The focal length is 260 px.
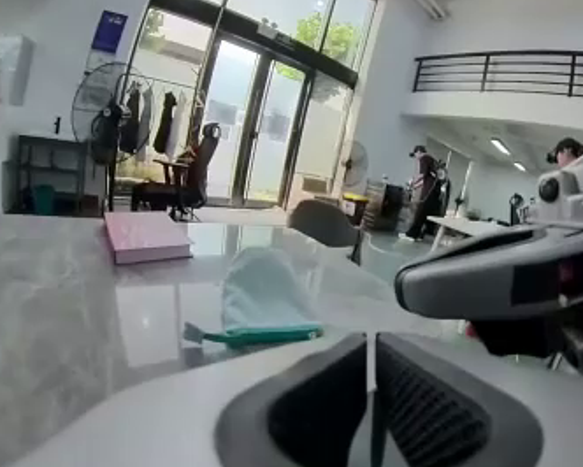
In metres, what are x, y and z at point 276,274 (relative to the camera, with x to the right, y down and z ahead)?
(-0.026, 0.070, 0.457)

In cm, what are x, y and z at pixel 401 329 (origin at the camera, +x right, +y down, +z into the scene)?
(18.3, 17.2, 42.4)

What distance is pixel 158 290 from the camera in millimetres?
448

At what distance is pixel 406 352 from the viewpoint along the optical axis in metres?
0.083

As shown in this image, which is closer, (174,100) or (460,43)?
(174,100)

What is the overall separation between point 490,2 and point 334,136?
12.745 feet

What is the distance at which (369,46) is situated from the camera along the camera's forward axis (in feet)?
12.506

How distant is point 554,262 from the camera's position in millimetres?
78

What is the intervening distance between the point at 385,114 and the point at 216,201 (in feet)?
10.640

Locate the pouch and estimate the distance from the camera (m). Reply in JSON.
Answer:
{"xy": [267, 285], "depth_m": 0.445}

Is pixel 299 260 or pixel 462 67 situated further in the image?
pixel 462 67

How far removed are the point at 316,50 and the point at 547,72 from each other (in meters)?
3.666

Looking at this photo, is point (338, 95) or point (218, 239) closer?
point (218, 239)

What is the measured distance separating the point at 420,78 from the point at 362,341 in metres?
5.605

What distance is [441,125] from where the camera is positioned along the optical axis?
4.445 m

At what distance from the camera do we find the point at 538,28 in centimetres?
217.9

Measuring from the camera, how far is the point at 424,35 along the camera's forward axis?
13.208 feet

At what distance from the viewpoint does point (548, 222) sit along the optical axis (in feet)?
0.376
